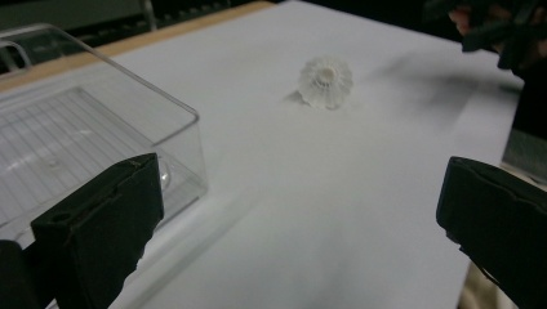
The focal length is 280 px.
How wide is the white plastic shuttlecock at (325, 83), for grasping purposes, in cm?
6.2 centimetres
